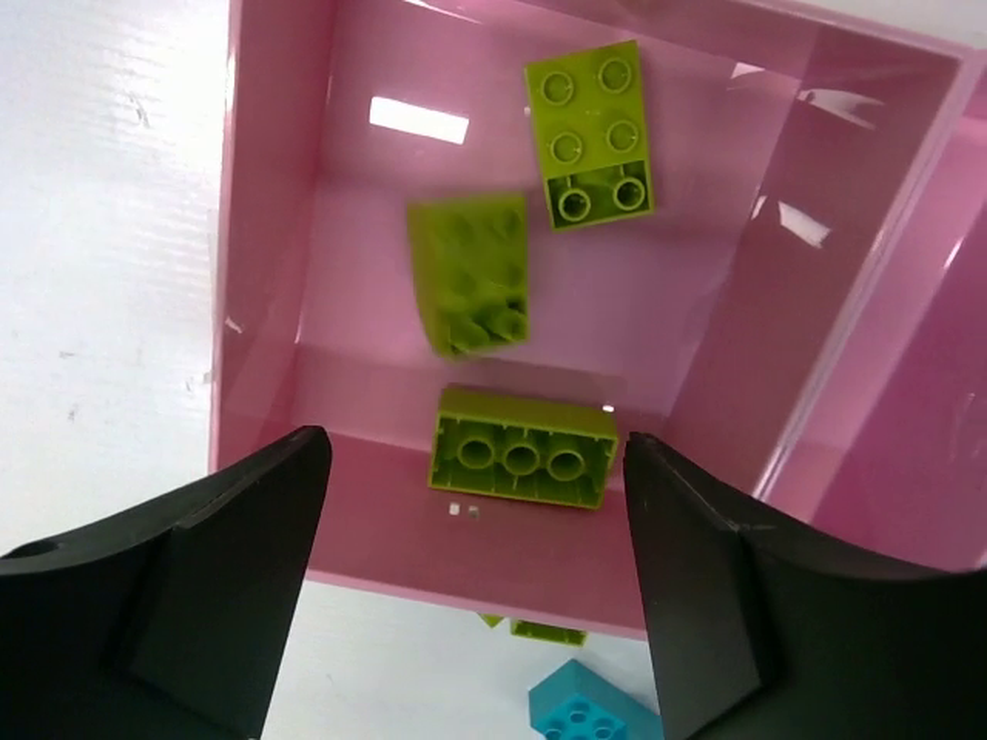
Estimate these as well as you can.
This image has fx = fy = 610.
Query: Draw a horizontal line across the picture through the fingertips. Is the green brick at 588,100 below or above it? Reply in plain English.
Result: In the picture, the green brick at 588,100 is above the fingertips.
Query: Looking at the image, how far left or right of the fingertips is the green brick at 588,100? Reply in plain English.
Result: I'd say 3.2 centimetres to the right.
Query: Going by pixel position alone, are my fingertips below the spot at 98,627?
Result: No.
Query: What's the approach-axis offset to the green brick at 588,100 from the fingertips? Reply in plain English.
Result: It's 8.7 centimetres.
